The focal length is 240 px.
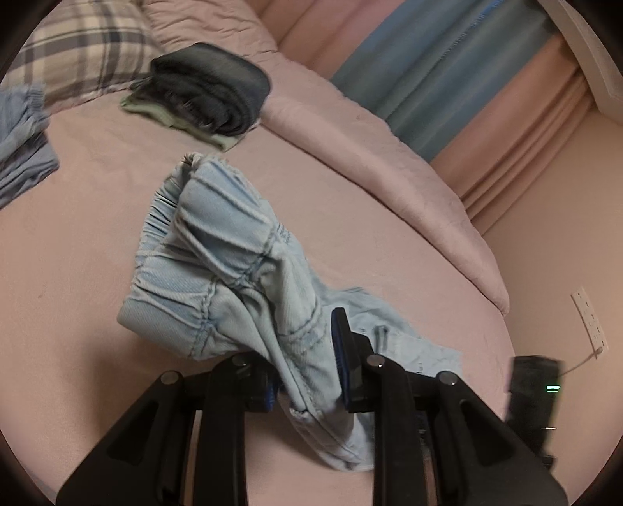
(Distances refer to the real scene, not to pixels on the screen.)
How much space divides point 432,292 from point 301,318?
45.3 centimetres

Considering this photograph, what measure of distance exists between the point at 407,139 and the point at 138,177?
51.49 inches

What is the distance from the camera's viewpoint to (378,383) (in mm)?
71

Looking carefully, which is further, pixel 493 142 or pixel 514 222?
pixel 514 222

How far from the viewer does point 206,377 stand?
0.241ft

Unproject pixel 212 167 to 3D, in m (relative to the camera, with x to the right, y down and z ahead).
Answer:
(-0.036, -0.031, 0.077)

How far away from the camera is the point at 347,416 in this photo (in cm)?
8.2

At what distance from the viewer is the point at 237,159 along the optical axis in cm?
33.3

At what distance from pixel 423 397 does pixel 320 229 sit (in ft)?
0.964

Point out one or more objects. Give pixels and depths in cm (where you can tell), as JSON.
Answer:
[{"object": "plaid pillow", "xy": [74, 51]}, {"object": "rolled pink duvet", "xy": [370, 156], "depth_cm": 52.1}]

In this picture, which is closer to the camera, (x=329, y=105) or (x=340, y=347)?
(x=340, y=347)

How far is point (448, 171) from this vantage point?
1255 millimetres

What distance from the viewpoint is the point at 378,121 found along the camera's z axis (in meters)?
1.002

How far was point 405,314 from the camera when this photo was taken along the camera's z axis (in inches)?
13.34

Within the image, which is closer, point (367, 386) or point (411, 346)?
point (367, 386)

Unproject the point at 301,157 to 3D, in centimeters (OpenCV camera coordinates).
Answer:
(-2.9, -20.4, 47.3)

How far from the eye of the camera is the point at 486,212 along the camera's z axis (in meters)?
1.384

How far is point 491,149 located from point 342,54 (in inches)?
41.46
